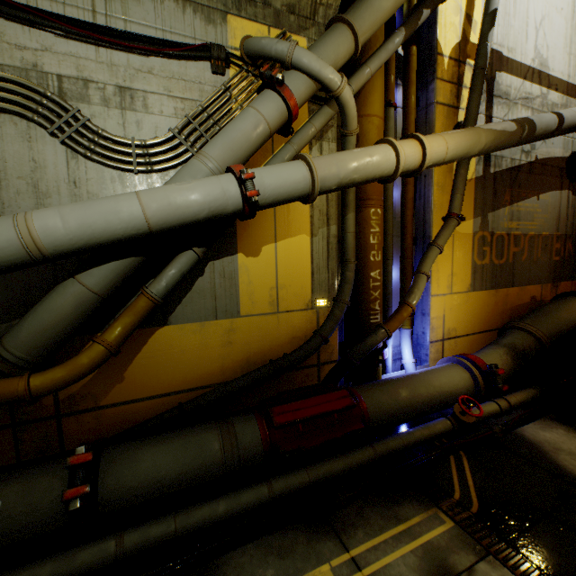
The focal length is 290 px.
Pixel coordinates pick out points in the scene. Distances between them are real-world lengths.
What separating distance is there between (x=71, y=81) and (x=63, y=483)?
4.58 m

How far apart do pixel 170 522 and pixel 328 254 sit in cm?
424

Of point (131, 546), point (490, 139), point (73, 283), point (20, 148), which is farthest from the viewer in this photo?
point (490, 139)

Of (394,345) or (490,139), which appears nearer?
(490,139)

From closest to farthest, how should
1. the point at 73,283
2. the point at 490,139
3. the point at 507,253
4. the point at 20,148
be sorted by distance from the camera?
the point at 73,283
the point at 20,148
the point at 490,139
the point at 507,253

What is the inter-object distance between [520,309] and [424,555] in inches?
290

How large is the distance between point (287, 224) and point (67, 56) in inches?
137

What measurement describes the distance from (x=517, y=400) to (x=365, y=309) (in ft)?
10.1

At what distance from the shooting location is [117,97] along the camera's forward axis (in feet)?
12.3

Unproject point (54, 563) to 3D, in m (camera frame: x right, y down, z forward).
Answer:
(-2.04, 2.41, 2.51)

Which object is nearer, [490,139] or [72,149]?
[72,149]

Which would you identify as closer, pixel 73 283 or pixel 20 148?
pixel 73 283

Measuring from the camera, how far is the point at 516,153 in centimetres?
716

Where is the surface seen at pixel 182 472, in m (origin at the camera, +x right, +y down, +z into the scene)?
(-1.19, 2.07, 3.25)

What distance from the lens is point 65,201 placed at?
11.9 ft

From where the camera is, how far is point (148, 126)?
3918 millimetres

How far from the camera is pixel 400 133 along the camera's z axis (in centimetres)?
621

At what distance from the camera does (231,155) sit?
12.1 ft

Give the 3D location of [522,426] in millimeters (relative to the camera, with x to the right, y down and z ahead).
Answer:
(3889, 2292, 4777)

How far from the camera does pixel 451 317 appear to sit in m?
6.71

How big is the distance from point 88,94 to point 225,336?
12.0 feet

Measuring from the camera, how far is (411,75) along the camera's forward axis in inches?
225

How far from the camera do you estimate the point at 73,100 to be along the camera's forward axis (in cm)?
357
